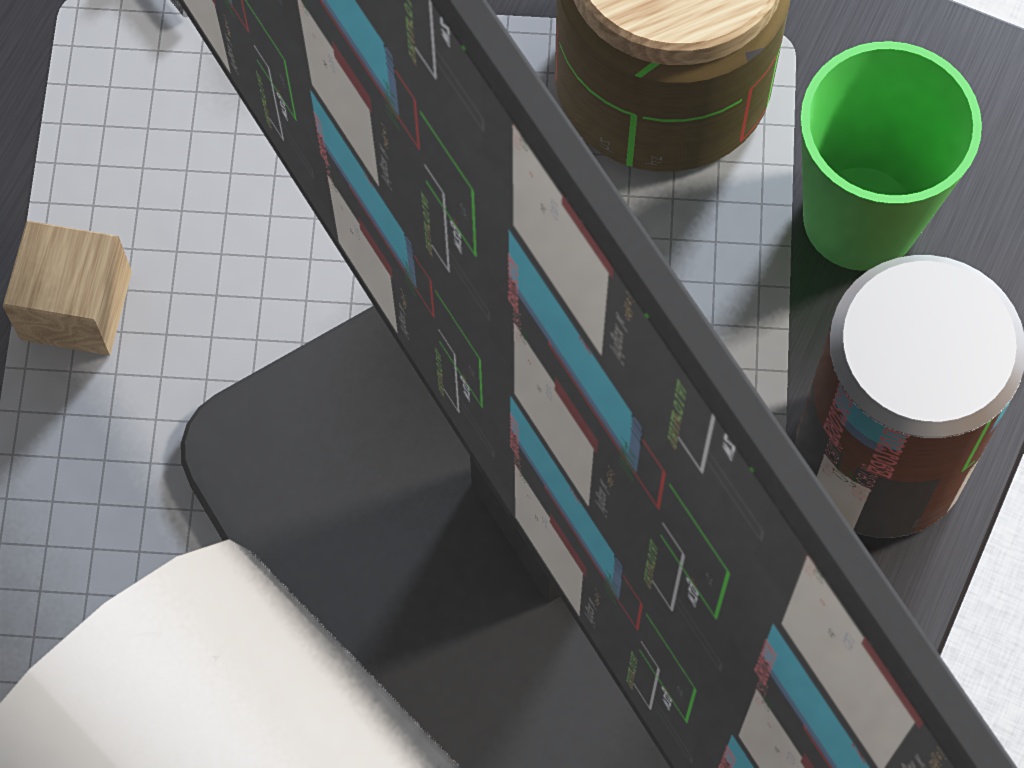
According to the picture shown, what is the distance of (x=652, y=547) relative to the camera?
2.085ft

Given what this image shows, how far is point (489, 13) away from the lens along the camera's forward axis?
0.536 m

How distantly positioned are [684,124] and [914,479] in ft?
0.560

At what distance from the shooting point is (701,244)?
37.95 inches

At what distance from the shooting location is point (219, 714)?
532mm

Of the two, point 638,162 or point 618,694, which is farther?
point 638,162

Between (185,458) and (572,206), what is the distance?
0.422 m

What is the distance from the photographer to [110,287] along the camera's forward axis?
929 mm

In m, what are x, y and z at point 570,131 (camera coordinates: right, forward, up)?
(0.013, 0.526, 0.054)

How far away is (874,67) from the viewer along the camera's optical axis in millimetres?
911

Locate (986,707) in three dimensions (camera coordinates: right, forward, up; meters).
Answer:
(0.328, 1.685, -0.223)

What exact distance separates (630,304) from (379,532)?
0.399 m

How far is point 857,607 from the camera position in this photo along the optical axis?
49.1 cm

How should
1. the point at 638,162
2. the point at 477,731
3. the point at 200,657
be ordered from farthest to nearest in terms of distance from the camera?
the point at 638,162
the point at 477,731
the point at 200,657

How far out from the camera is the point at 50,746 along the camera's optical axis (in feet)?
1.745

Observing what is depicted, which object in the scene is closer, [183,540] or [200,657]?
[200,657]

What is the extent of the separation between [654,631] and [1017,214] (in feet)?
1.142
